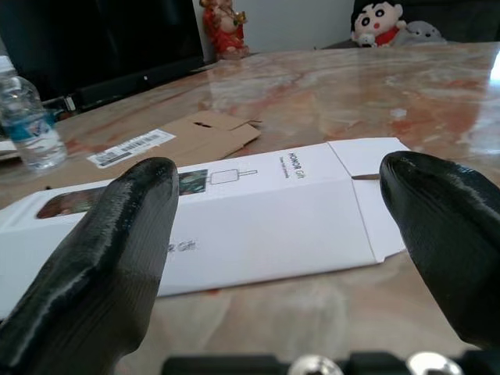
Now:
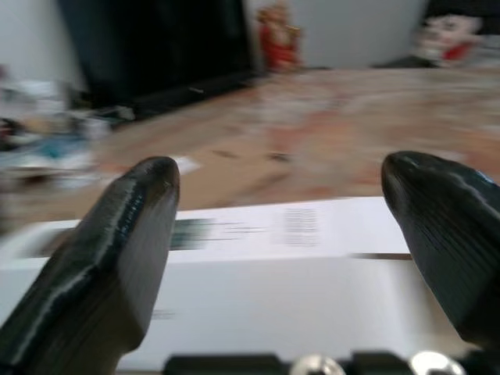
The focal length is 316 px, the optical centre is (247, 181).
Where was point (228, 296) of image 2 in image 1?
[242, 224]
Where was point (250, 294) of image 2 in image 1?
[262, 220]
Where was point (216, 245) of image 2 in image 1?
[222, 187]
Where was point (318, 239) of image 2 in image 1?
[311, 172]
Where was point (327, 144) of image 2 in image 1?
[293, 111]
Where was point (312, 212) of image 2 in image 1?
[301, 155]
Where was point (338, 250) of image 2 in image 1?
[331, 177]
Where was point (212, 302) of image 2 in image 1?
[228, 231]
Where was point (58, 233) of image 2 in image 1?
[56, 197]
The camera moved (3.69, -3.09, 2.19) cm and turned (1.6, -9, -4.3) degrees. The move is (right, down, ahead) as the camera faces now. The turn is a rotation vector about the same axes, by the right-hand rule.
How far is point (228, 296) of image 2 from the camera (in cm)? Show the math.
Same point in image 1: (242, 224)
Lens distortion: small
Corrected for the turn = (242, 224) rotated by (-1.6, 9, 4.3) degrees = (288, 235)
Shift in y = 235 - 296 = -61 px
Pixels from centre = 235 - 181 = 54 px
Depth = (focal length * move down - pixels from centre * move ahead) / shift = (316 * (-3.09) - 54 * 2.19) / (-61) = (-976.44 - 118.26) / (-61) = -1094.7 / (-61) = 17.9 cm
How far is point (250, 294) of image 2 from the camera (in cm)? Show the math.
Same point in image 1: (262, 220)
Lens distortion: small
Corrected for the turn = (262, 220) rotated by (-1.6, 9, 4.3) degrees = (309, 233)
Shift in y = 233 - 294 = -61 px
Pixels from centre = 233 - 181 = 52 px
Depth = (focal length * move down - pixels from centre * move ahead) / shift = (316 * (-3.09) - 52 * 2.19) / (-61) = (-976.44 - 113.88) / (-61) = -1090.32 / (-61) = 17.9 cm
